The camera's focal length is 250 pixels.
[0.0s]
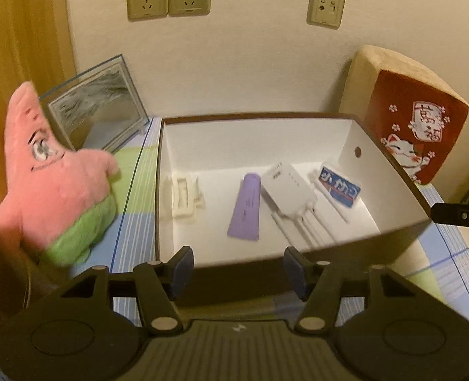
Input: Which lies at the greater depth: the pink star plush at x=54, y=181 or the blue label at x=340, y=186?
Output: blue label
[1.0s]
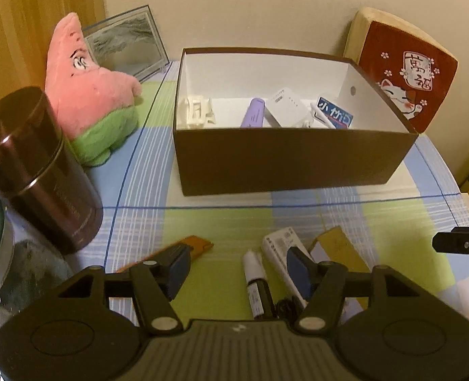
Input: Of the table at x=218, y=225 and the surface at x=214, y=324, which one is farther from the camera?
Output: table at x=218, y=225
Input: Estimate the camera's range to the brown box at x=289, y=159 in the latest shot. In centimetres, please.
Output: 30.8
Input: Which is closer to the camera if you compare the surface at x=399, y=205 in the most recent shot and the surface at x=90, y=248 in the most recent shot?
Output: surface at x=90, y=248 in the most recent shot
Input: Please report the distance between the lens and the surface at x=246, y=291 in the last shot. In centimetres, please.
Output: 27.5
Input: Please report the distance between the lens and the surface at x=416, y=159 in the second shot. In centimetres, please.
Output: 43.9
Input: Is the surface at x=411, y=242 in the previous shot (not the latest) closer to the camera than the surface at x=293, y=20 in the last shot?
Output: Yep.
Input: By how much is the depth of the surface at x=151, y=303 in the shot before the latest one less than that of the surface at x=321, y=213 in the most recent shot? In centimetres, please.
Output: 27.8
